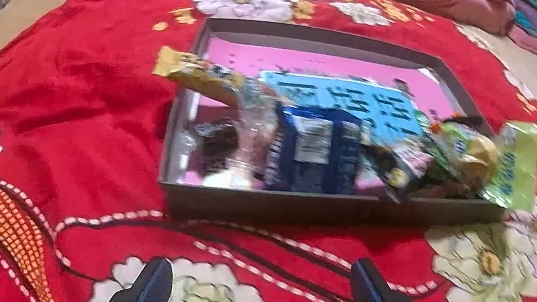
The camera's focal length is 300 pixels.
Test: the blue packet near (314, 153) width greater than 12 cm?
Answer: no
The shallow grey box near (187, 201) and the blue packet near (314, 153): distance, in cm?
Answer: Taking depth into account, the shallow grey box near (187, 201) and the blue packet near (314, 153) are 8.0 cm apart.
